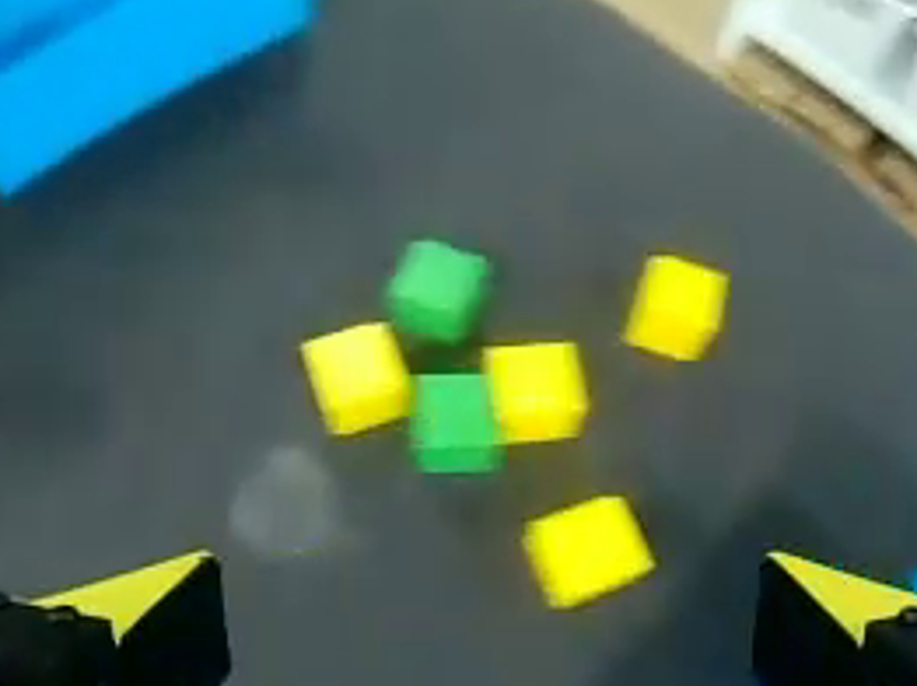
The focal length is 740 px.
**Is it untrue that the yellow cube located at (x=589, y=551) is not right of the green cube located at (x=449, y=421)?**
Yes

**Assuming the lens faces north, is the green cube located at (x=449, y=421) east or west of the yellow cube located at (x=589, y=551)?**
West

